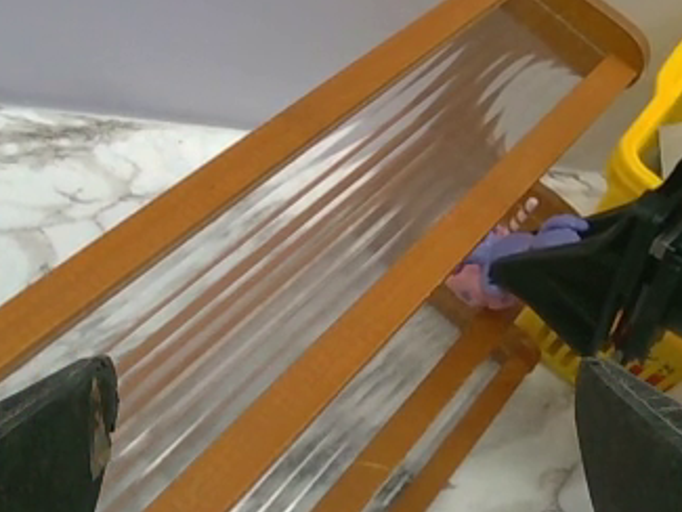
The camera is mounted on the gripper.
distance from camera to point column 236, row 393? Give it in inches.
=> 11.8
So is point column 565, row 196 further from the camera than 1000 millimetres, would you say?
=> nope
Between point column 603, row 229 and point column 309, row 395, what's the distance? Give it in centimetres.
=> 22.7
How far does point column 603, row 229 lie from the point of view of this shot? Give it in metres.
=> 0.450
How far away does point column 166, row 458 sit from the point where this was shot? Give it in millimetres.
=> 281
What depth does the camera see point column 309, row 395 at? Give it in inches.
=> 11.8
